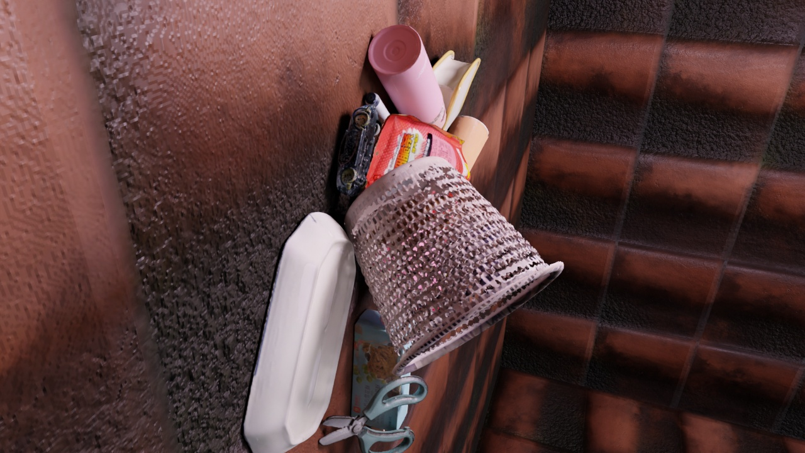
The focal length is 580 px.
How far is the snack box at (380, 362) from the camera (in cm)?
83.8
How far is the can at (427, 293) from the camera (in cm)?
104.8
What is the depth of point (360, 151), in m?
0.635
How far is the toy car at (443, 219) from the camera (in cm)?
107.9
